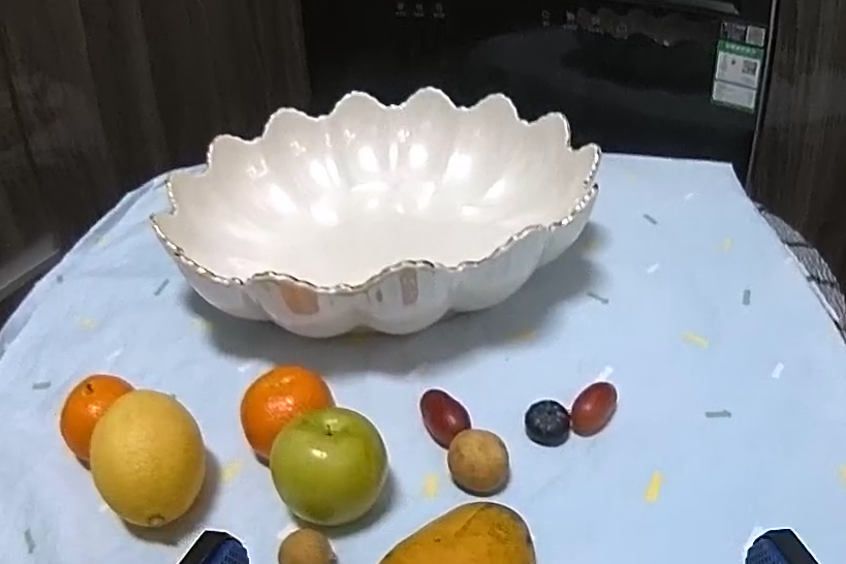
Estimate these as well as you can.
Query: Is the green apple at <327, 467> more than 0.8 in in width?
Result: yes
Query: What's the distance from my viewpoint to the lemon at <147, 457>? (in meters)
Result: about 0.226 m
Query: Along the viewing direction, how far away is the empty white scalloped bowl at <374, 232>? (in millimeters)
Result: about 441 mm
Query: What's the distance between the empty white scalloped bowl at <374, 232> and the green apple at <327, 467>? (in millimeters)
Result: about 246 mm
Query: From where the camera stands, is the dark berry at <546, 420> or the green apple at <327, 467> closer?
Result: the green apple
